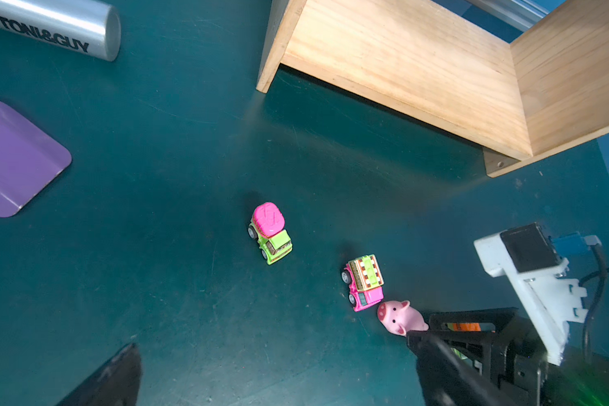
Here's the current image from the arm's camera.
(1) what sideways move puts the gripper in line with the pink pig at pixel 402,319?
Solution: 133mm to the right.
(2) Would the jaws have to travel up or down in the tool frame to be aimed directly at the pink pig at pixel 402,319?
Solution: Down.
